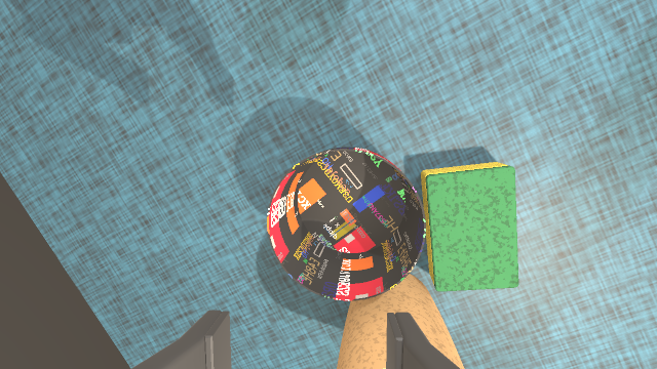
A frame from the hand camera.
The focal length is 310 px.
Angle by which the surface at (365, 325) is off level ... 89°
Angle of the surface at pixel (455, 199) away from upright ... 90°
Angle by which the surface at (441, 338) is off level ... 88°
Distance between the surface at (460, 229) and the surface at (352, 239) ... 4.0 inches
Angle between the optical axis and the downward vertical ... 13°
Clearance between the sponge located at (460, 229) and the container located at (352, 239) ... 0.5 inches
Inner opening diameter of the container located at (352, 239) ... 4.6 inches
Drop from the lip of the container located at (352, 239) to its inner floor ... 3.1 inches
